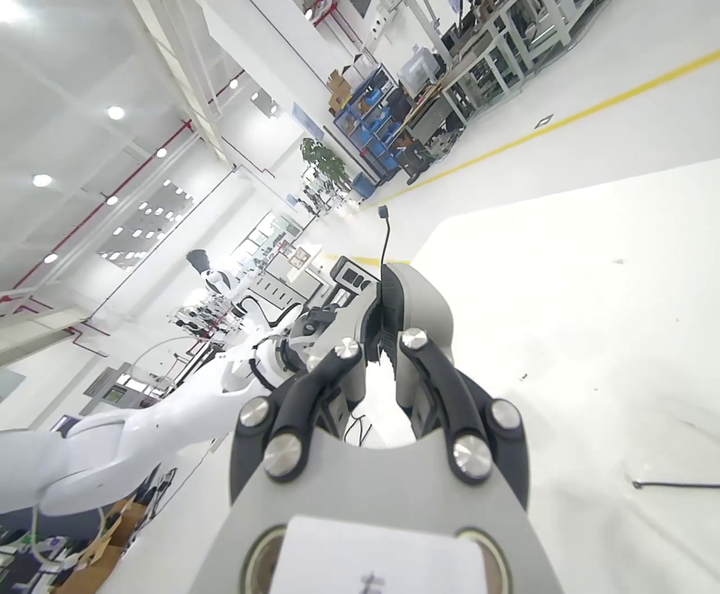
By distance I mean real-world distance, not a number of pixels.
Point (470, 201) is how far from point (170, 242)? -> roughly 6.72 meters
What's the camera depth reading for point (170, 242)? -> Roughly 5.81 meters.
Compute the depth of point (149, 526) in camera coordinates. -> I'd estimate 2.76 meters.
Can you measure point (93, 134) to point (305, 230)? -> I'd say 3.93 meters.
